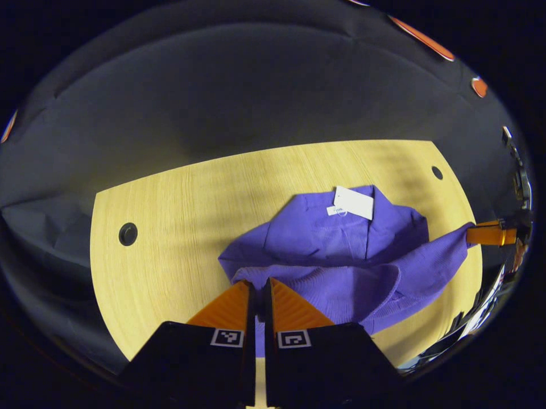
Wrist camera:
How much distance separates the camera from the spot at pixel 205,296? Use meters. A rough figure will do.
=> About 0.27 meters from the camera.
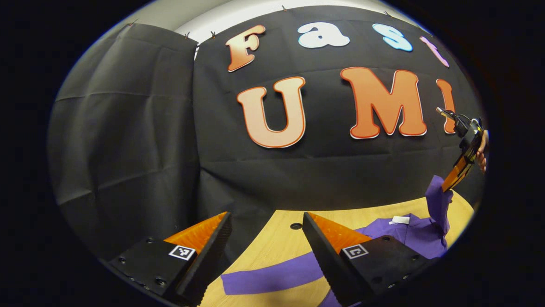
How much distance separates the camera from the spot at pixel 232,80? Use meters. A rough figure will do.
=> About 0.70 meters from the camera.
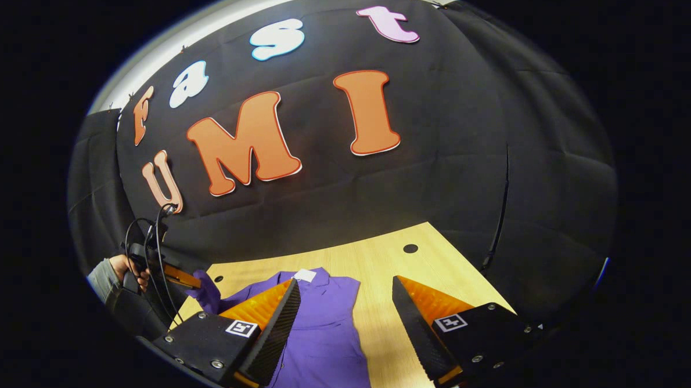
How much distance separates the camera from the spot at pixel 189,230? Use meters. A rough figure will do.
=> About 0.61 meters from the camera.
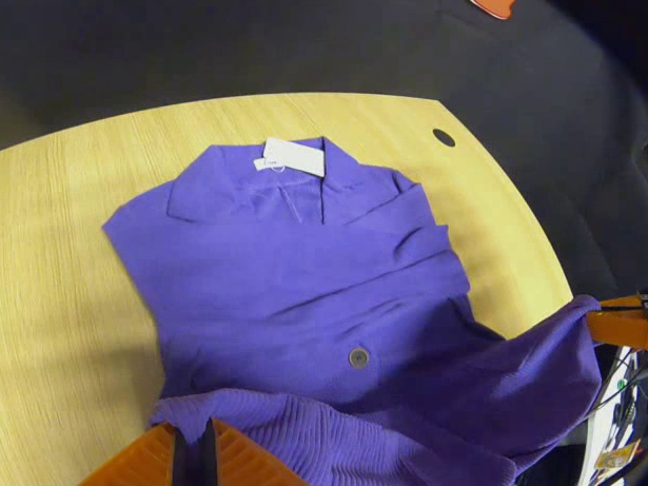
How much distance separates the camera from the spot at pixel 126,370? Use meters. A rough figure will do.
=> About 0.27 meters from the camera.
